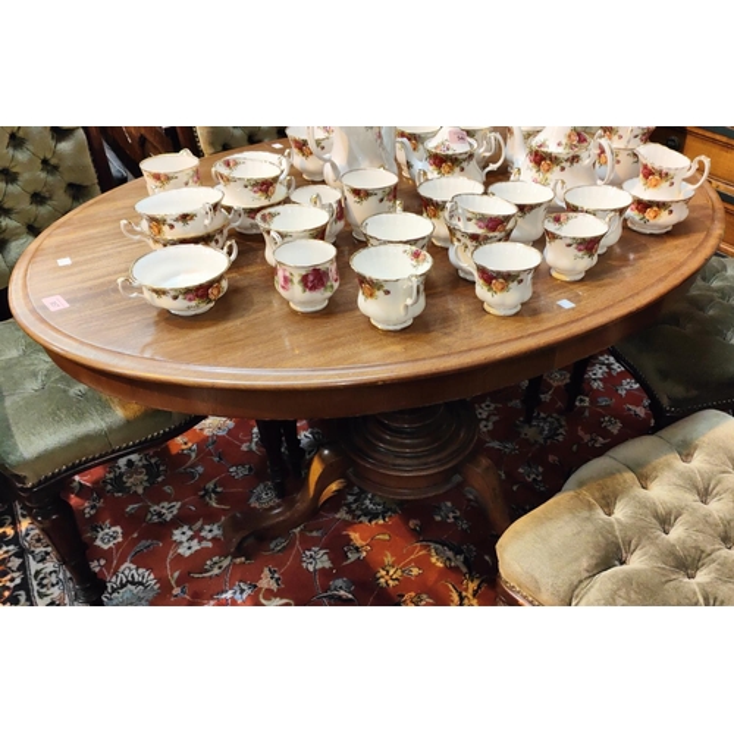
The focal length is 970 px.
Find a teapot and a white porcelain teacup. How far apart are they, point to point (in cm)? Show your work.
Teapot: pixel (562, 159), depth ≈ 147.5 cm
White porcelain teacup: pixel (198, 240), depth ≈ 136.8 cm
Gap across the image ≈ 55.4 cm
Depth gap = 147.5 - 136.8 = 10.7 cm
Total distance = √(gap across the image² + depth gap²) = √(55.4² + 10.7²) = 56.4 cm
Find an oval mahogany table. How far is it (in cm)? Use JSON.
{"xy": [339, 347], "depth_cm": 123.1}
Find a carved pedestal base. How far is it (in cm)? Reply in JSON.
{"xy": [388, 469], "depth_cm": 157.8}
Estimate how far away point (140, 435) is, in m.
1.492
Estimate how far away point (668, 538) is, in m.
1.293
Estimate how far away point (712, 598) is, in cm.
123.1
